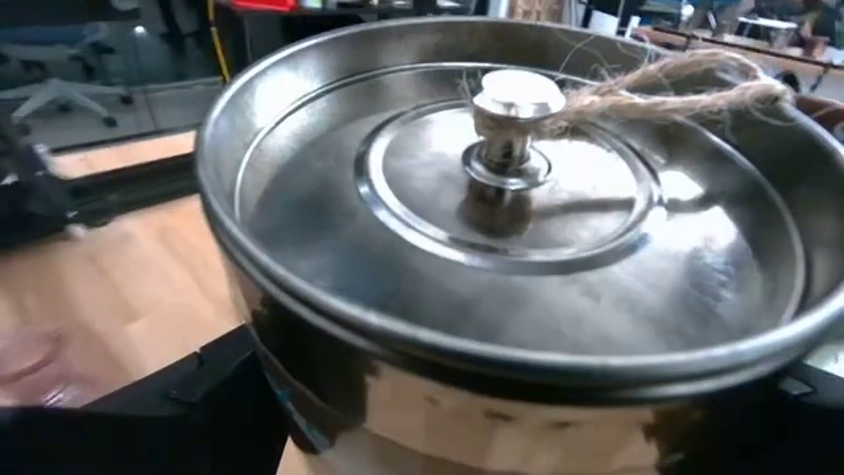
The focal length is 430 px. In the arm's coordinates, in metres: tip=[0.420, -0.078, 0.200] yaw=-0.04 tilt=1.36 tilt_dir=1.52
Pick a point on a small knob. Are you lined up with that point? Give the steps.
Small knob: at (514, 99)
Going straight down, the gripper lands at: (472, 311)
Offset right in the image ≈ 0.004 m
Offset up in the image ≈ 0.003 m
Image right, in the arm's axes = (cos(yaw), sin(yaw)) = (cos(-0.04), sin(-0.04)) = (0.999, -0.040)
Image up, in the arm's axes = (-sin(yaw), cos(yaw)) = (0.040, 0.999)
Move = offset right × image right + offset up × image up = 0.004 × (0.999, -0.040) + 0.003 × (0.040, 0.999) = (0.004, 0.003) m
Goal = tip + move = (0.420, -0.078) + (0.004, 0.003) = (0.424, -0.075) m
Length of the move = √(0.004² + 0.003²) = 0.005 m
Lined up (within 0.02 m)? 0.005 < 0.02, so yes
